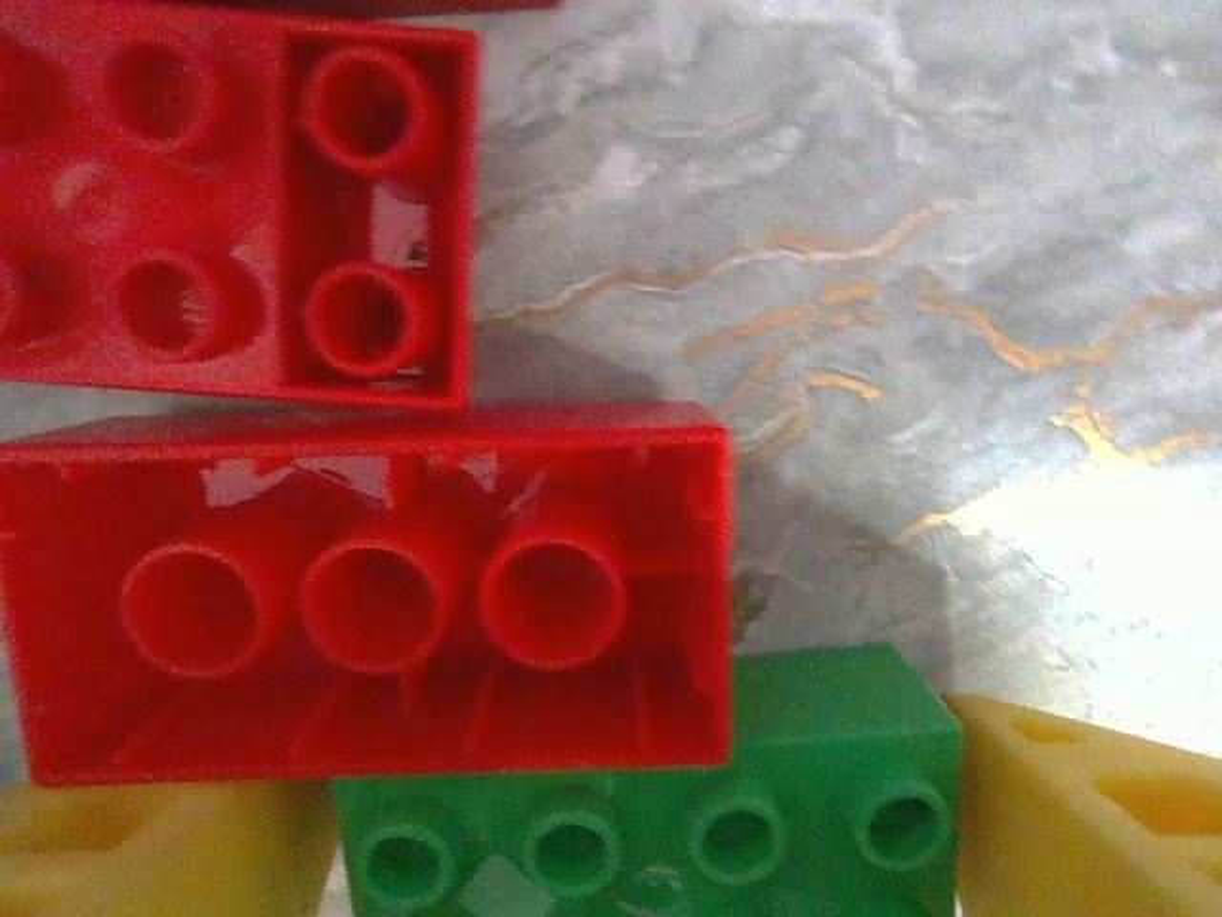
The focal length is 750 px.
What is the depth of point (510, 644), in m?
0.068
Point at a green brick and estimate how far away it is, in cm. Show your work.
Location: (650, 803)
Edges: (338, 781), (961, 781)
Size in the image = 961 − 338 = 623 px
Actual size ≈ 6.1 cm
Depth = focal length × actual size / size in the image = 750 × 6.1 / 623 = 7.3 cm
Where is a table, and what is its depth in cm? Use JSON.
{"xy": [919, 230], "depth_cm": 8.3}
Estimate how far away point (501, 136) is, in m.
0.080
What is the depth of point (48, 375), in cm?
6.5
